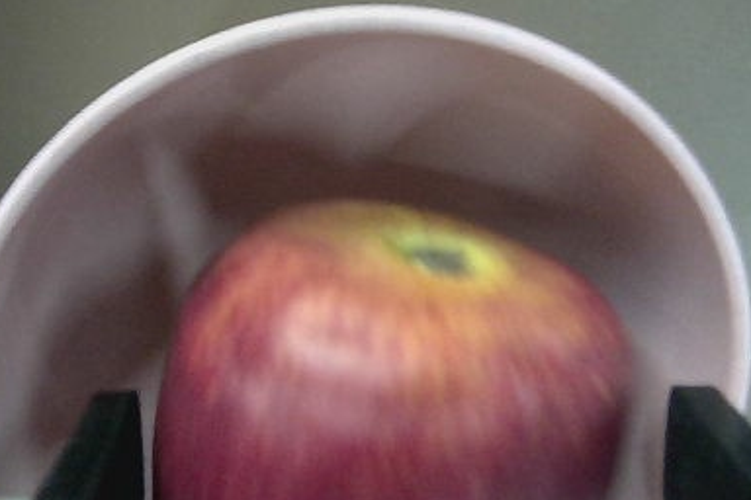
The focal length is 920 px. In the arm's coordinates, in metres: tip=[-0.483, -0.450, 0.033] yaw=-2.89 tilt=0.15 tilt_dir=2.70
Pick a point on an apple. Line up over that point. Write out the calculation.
Apple: at (394, 393)
Spot straight below the gripper: (400, 421)
Gap right in the image ≈ -0.006 m
Gap up in the image ≈ 0.022 m
Image right, in the arm's axes = (cos(yaw), sin(yaw)) = (cos(-2.89), sin(-2.89)) = (-0.969, -0.249)
Image up, in the arm's axes = (-sin(yaw), cos(yaw)) = (0.249, -0.969)
Move = gap right × image right + gap up × image up = -0.006 × (-0.969, -0.249) + 0.022 × (0.249, -0.969) = (0.011, -0.020) m
Target = tip + move = (-0.483, -0.450) + (0.011, -0.020) = (-0.472, -0.470) m
Length of the move = √(0.011² + (-0.020)²) = 0.023 m
Lined up to begin with (within 0.02 m)? 0.023 ≥ 0.02, so no
